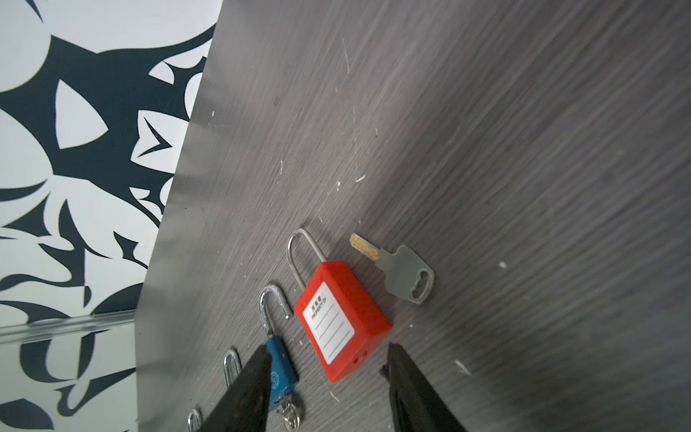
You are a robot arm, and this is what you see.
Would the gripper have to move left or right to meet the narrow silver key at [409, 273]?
right
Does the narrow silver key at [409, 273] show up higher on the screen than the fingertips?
yes
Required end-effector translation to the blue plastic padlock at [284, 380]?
1.2 inches left / 3.1 inches down / 1.6 inches forward
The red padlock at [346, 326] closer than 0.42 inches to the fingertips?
no
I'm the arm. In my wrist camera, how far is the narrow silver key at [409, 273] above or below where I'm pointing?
0.5 inches up
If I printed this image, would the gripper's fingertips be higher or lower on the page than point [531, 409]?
higher
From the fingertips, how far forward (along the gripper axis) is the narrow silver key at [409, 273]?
1.3 inches
